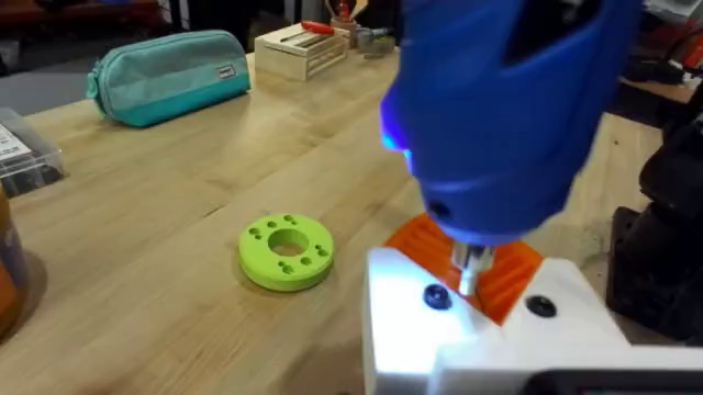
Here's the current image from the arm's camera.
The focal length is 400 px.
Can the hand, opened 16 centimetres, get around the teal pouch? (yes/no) yes
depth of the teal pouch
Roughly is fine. The teal pouch sits about 53 centimetres away.
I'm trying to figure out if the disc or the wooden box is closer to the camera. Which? The nearer one is the disc.
